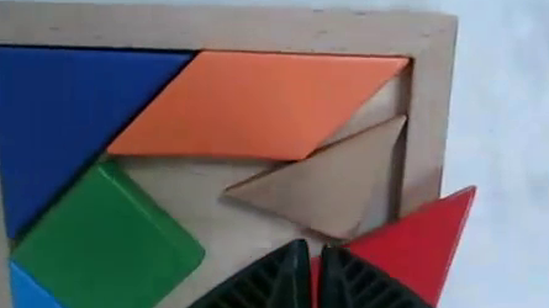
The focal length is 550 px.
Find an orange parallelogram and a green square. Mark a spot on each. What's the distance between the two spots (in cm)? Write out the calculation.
Orange parallelogram: pixel (255, 105), depth ≈ 14.2 cm
Green square: pixel (109, 247), depth ≈ 14.9 cm
Offset across the image ≈ 5.5 cm
Depth offset = 14.9 − 14.2 = 0.7 cm
Straight-line distance = √(offset across the image² + depth offset²) = √(5.5² + 0.7²) = 5.5 cm
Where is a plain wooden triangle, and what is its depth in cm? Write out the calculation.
Location: (331, 185)
Opposite edges: (313, 154), (349, 238)
Size in pixels = √((349 − 313)² + (238 − 154)²) = 91 px
Physical size ≈ 2.5 cm
Depth = focal length × physical size / size in pixels = 550 × 2.5 / 91 = 15.1 cm
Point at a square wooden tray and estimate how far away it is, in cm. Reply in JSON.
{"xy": [201, 20], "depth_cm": 13.7}
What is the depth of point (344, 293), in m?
0.111
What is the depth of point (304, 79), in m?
0.141
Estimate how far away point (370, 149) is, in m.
0.147
